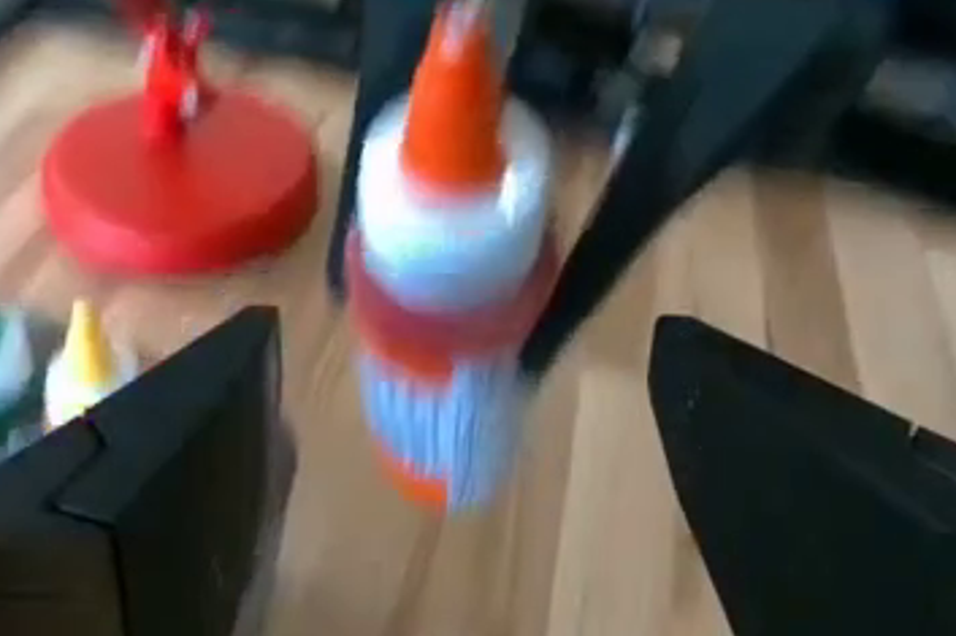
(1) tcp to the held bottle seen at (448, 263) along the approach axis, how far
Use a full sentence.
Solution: For the fingertips to be even with the held bottle seen at (448, 263), the arm must advance 13 mm.
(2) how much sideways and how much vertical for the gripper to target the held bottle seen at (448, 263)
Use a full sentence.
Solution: The planar move that aligns the end effector with the held bottle seen at (448, 263) is 4 mm left and 7 mm up.
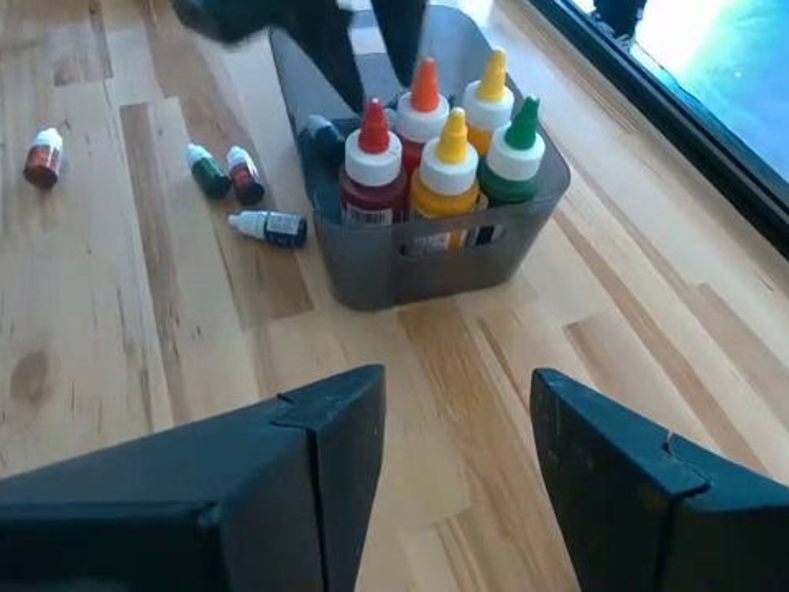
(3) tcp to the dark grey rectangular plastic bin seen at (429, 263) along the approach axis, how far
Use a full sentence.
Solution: For the fingertips to be even with the dark grey rectangular plastic bin seen at (429, 263), the arm must advance 177 mm.
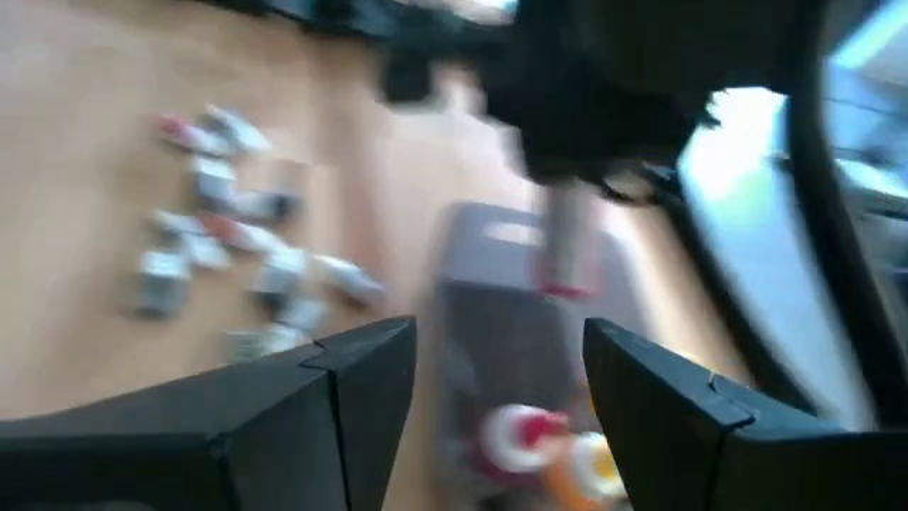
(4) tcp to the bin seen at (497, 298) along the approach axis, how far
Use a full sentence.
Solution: For the fingertips to be even with the bin seen at (497, 298), the arm must advance 239 mm.
